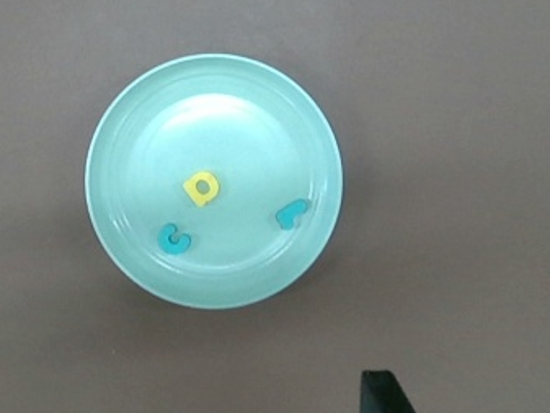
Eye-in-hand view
dist the surface at (382, 128) to the surface at (323, 307):
6 inches
the surface at (232, 7) camera distance:
19 inches
depth at the surface at (317, 310):
21 inches
sensor-to-surface at (521, 263) distance:
22 inches
range to the surface at (444, 296):
21 inches
depth to the surface at (542, 333):
22 inches
range to the surface at (323, 307):
21 inches
